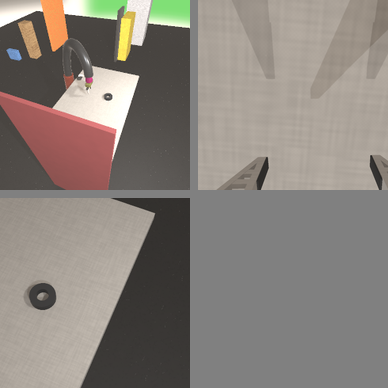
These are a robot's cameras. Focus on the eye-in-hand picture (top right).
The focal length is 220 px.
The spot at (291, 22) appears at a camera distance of 0.139 m.
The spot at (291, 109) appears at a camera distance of 0.155 m.
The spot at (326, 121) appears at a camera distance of 0.154 m.
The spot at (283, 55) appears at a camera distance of 0.145 m.
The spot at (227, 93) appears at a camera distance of 0.157 m.
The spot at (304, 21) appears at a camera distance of 0.138 m.
